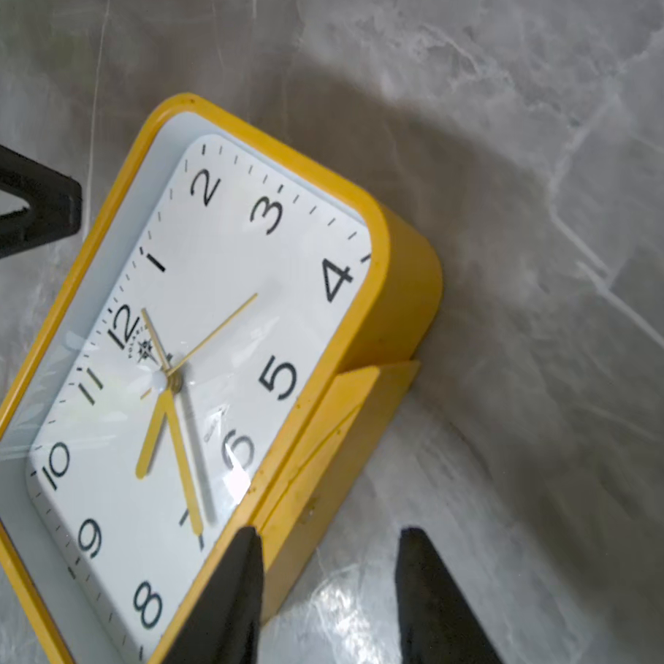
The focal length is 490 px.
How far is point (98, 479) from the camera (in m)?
0.154
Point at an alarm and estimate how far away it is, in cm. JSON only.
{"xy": [218, 371], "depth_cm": 14.0}
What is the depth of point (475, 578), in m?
0.127
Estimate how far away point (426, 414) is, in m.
0.140
